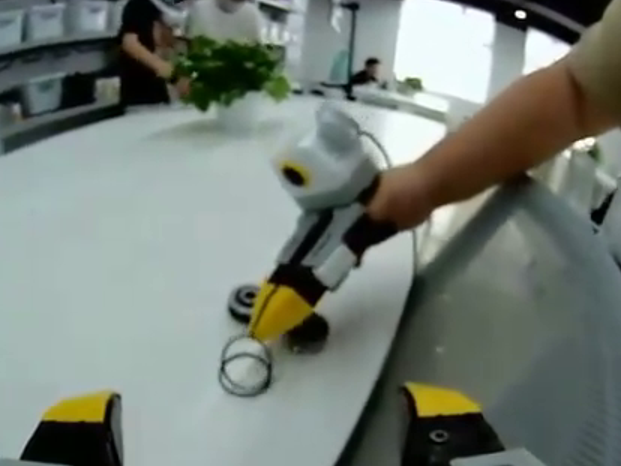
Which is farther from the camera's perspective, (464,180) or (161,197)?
(161,197)

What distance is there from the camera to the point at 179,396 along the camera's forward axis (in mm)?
212

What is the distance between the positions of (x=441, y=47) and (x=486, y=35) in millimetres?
851

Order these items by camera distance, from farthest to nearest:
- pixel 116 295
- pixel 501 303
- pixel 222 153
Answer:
pixel 222 153 > pixel 116 295 > pixel 501 303

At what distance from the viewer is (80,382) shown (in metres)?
0.194

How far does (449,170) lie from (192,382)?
298 mm

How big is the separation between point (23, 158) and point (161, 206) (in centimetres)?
65.4

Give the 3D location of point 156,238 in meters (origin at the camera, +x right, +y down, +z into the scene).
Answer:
(-0.204, 0.007, 0.392)

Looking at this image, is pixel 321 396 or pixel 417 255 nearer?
pixel 321 396

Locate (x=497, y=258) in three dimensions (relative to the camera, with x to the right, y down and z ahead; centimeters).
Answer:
(20.4, 2.4, 30.4)

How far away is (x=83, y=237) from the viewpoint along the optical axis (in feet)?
1.201

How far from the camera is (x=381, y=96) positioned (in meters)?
3.364

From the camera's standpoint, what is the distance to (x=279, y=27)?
11.419 feet

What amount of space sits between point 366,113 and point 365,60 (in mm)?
3846

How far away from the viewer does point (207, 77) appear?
0.791 m

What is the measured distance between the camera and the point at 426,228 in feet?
1.726

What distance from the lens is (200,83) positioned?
2.669ft

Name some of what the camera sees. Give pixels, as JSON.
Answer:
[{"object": "rings", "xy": [246, 364]}]
